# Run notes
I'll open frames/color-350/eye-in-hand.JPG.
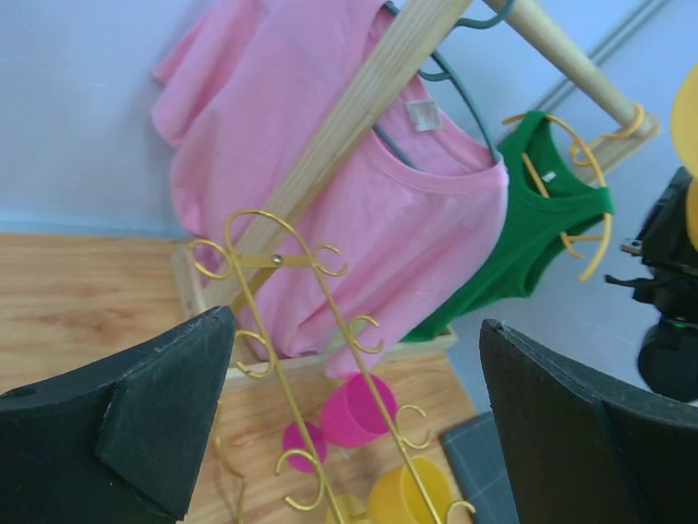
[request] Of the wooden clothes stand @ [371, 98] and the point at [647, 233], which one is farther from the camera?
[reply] The wooden clothes stand @ [371, 98].
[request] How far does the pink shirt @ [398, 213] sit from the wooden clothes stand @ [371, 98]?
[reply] 128 millimeters.
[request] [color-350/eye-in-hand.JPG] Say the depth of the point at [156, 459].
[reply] 95 millimeters.
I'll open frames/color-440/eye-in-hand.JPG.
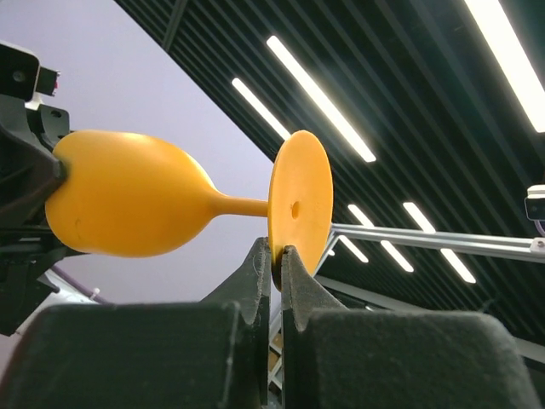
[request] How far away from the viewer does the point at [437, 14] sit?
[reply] 1544 millimeters.
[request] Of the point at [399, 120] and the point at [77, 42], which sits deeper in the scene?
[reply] The point at [399, 120].
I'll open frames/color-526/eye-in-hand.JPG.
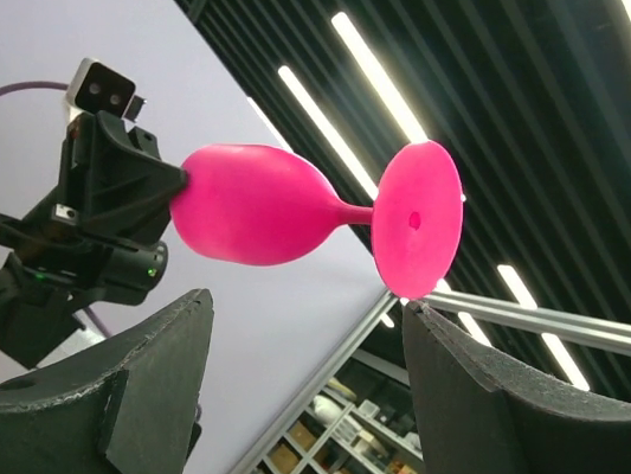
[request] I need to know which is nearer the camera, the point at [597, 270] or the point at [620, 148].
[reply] The point at [620, 148].
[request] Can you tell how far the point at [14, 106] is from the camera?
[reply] 733 millimeters.
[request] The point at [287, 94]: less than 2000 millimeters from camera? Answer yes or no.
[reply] No.
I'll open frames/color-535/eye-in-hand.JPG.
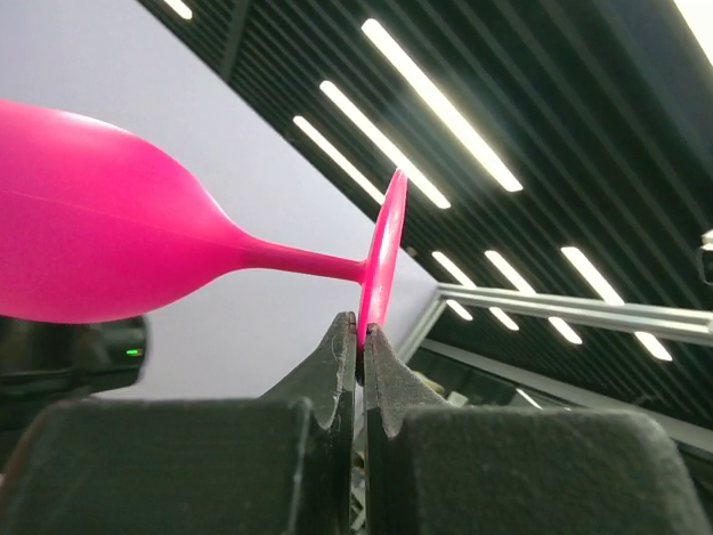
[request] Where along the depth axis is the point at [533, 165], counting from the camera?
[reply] 2327 millimeters.
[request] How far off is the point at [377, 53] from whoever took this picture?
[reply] 2352 millimeters.
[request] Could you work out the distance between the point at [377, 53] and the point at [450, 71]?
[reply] 452 millimeters.
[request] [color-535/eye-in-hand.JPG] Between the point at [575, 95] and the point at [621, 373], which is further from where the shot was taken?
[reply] The point at [621, 373].
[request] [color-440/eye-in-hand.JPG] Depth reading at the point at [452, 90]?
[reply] 1768 millimeters.
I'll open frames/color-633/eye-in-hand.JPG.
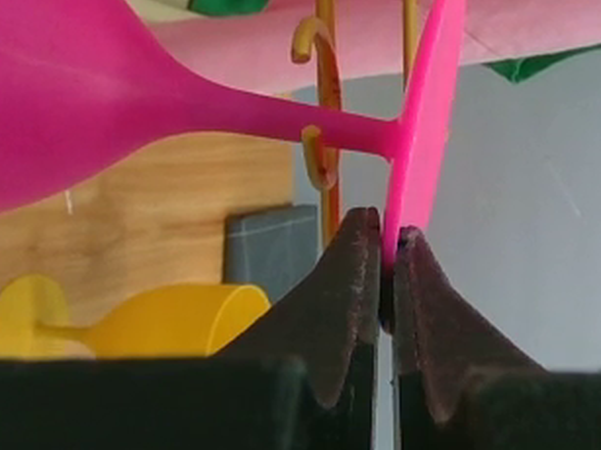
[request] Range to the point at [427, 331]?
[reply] 90 millimeters.
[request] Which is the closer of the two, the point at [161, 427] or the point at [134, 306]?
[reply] The point at [161, 427].
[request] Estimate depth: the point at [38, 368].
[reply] 37 millimeters.
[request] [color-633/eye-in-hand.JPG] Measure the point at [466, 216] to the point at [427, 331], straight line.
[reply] 813 millimeters.
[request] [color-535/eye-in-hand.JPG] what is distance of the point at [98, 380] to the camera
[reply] 410 millimeters.
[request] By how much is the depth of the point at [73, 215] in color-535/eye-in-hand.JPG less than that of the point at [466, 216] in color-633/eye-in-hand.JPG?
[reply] 767 millimeters.
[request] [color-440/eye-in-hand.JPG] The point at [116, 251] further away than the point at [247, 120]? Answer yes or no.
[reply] No.
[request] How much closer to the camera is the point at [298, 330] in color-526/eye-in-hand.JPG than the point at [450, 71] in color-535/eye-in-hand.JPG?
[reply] 1148 millimeters.
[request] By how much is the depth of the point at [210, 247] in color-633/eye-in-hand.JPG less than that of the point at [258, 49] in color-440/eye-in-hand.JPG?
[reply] 1633 millimeters.
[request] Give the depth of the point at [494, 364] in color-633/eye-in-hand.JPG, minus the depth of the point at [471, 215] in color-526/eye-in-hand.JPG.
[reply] -2615 millimeters.
